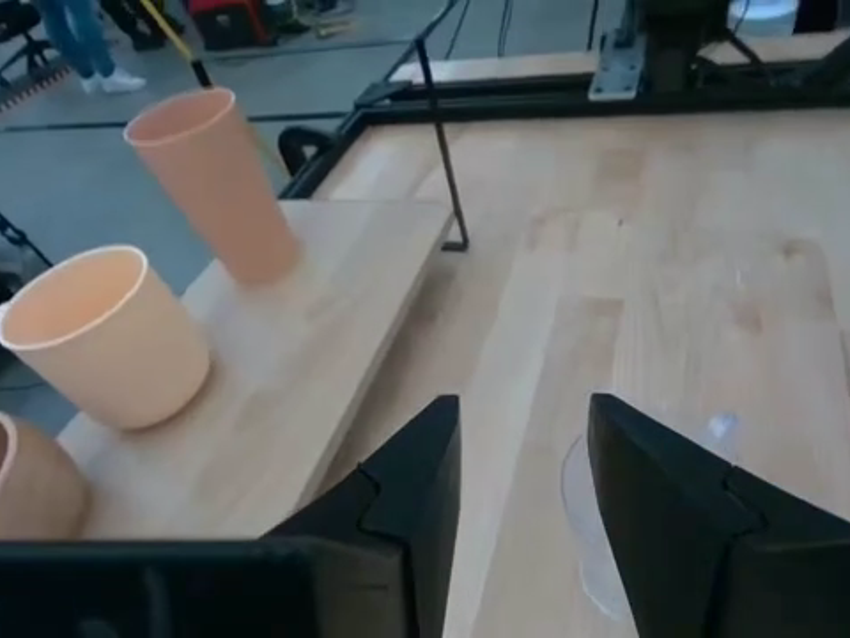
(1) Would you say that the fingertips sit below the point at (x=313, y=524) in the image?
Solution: No.
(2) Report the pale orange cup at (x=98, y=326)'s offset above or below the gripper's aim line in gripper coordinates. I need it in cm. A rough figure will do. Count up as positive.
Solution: -5
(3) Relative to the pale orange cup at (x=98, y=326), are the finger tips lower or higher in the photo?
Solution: Lower.
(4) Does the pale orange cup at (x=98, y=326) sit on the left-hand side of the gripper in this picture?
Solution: Yes.
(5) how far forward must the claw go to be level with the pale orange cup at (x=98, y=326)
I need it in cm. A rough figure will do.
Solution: 18
